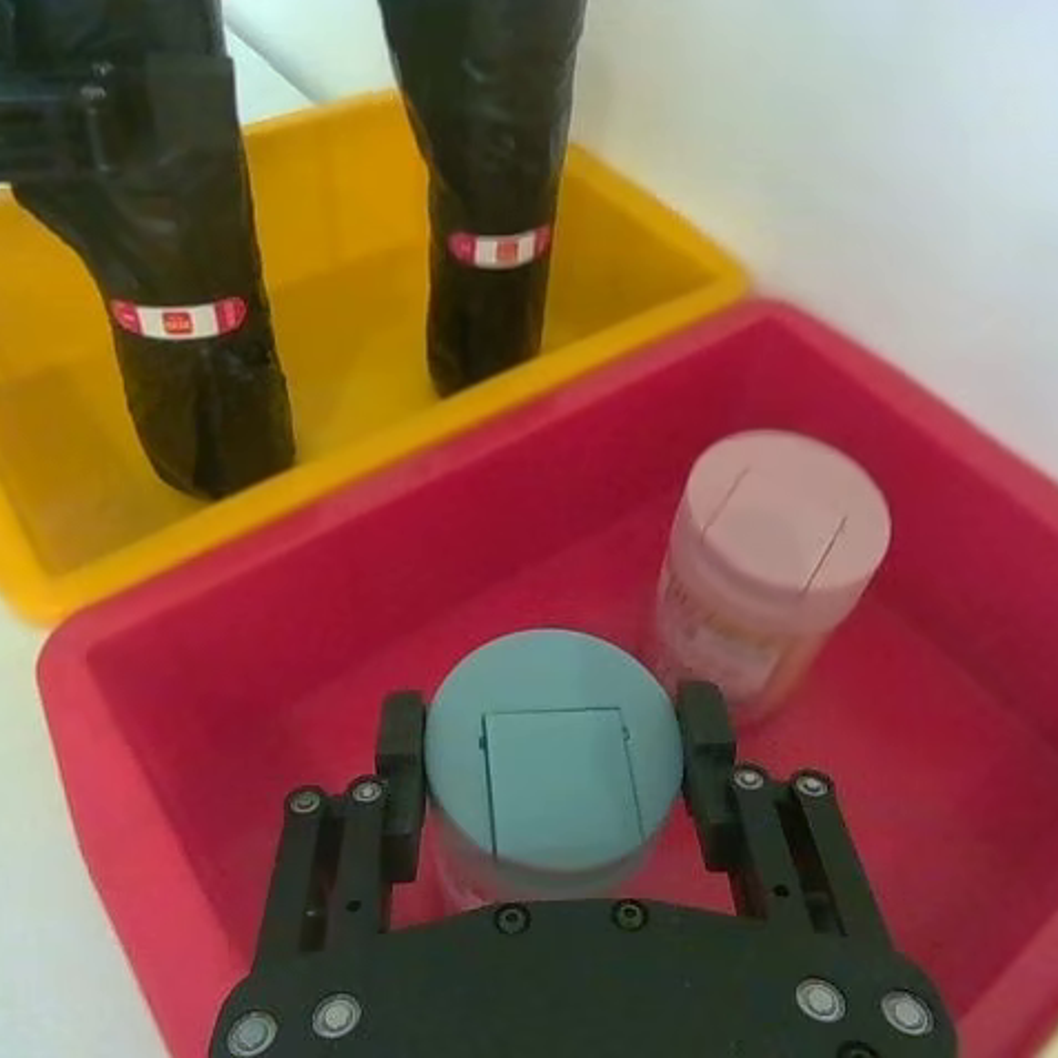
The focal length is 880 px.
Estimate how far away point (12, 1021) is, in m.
0.21
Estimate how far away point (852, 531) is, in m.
0.20
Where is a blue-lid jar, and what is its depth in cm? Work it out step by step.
Pixel: (548, 737)
Endpoints: (424, 751), (682, 751)
Apparent size = 682 - 424 = 258 px
True size ≈ 4.6 cm
Depth = focal length · true size / apparent size = 880 · 4.6 / 258 = 15.7 cm
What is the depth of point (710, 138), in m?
0.28
